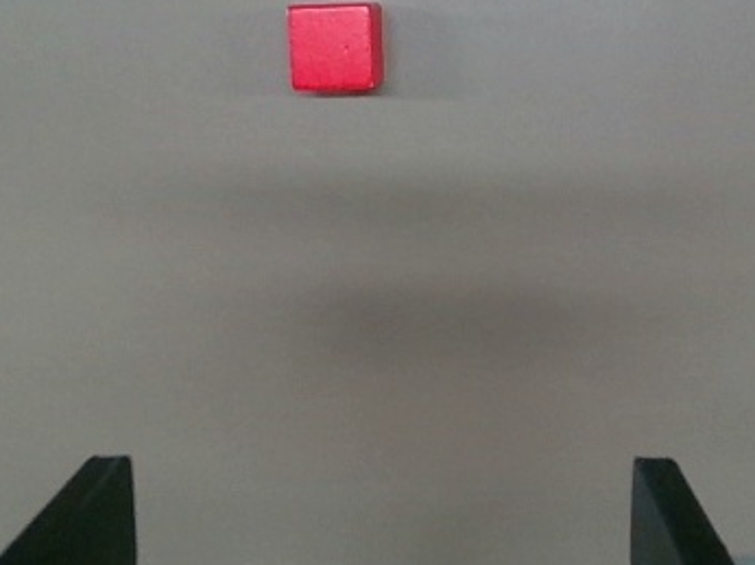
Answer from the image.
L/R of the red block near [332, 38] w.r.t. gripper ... left
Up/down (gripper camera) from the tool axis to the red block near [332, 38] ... up
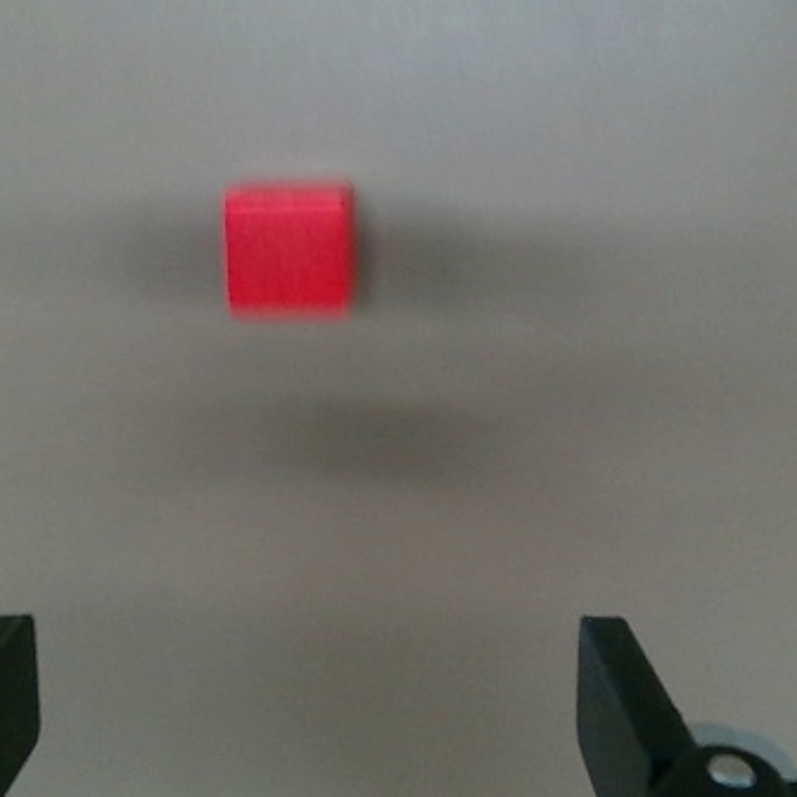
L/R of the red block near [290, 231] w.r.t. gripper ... left
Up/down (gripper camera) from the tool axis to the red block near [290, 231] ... up
